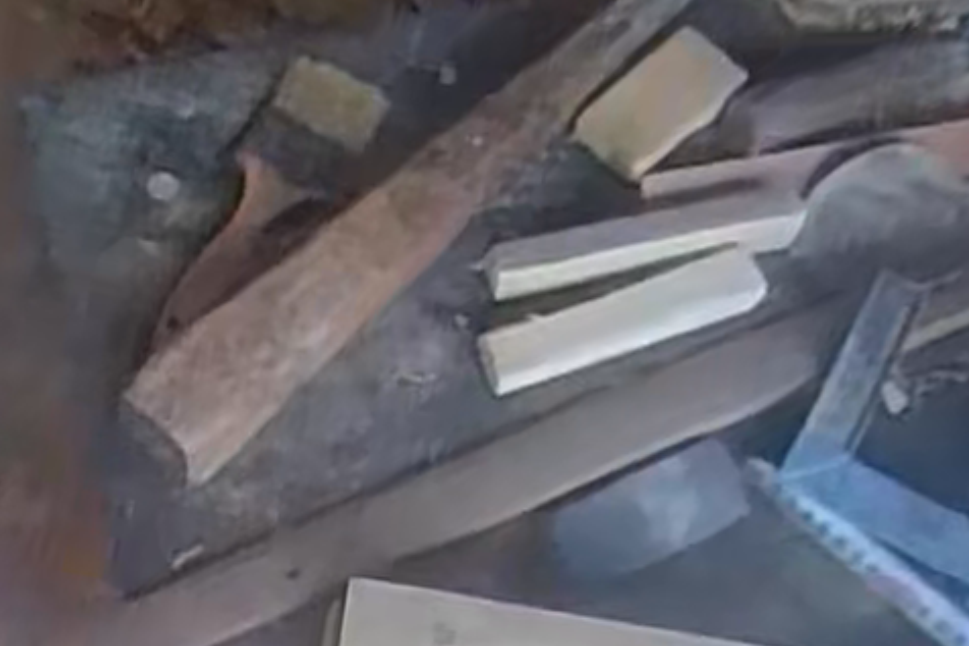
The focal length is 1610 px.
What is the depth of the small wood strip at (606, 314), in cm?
81.1
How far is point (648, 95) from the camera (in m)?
0.84
